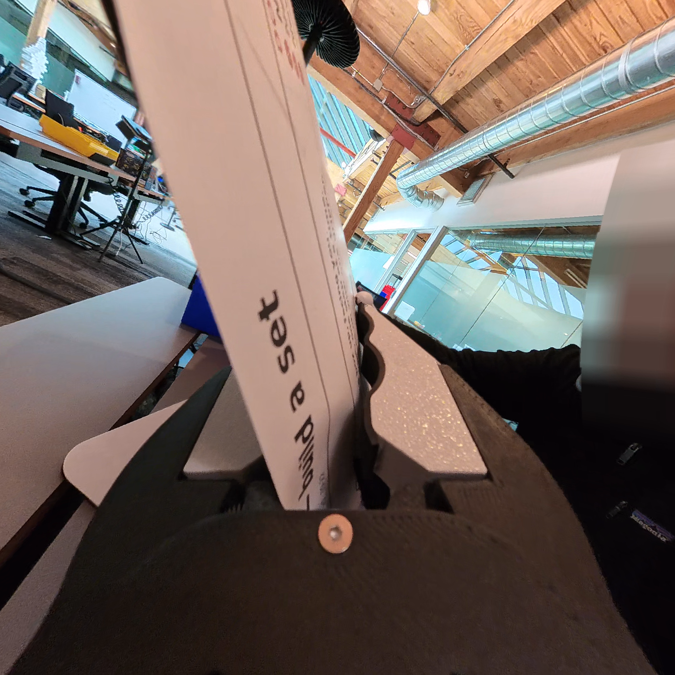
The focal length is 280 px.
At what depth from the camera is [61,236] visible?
7.888 feet

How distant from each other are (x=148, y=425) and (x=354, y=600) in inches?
13.00

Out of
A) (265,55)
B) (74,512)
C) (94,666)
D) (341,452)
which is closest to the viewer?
(94,666)

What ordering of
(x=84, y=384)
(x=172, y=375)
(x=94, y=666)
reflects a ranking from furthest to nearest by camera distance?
(x=172, y=375), (x=84, y=384), (x=94, y=666)

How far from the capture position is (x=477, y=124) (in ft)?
11.74

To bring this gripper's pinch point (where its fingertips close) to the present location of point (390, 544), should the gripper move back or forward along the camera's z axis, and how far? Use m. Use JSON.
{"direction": "back", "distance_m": 0.104}

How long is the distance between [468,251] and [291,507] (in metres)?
4.32

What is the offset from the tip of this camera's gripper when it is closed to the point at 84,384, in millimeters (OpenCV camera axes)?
(-270, 66, 150)

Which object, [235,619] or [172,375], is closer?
[235,619]

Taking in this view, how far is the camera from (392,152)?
3932 millimetres

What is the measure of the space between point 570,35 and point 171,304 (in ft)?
11.40

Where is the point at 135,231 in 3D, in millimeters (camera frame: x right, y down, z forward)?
(-2508, -1319, 3523)

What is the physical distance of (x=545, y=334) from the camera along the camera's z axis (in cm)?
227.3

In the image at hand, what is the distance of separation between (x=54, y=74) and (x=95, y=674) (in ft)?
24.85

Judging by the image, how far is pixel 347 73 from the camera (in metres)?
3.50

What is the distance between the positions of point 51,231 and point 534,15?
3998 millimetres

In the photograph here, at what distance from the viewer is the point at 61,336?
1.133 feet

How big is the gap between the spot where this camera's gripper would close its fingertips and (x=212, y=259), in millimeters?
110

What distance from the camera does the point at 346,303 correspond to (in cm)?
10.9

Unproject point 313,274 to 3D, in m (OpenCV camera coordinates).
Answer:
(-0.007, -0.018, 0.079)

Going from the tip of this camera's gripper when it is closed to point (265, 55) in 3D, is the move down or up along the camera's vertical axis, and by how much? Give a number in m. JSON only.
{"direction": "up", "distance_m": 0.046}

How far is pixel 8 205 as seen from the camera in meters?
2.39

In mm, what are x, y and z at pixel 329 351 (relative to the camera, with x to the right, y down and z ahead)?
(-2, 4, 85)

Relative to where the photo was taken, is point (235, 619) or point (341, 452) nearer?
point (235, 619)

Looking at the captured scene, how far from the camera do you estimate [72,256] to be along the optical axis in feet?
7.29

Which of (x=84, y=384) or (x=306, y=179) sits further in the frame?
(x=84, y=384)

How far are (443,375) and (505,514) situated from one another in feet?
0.13
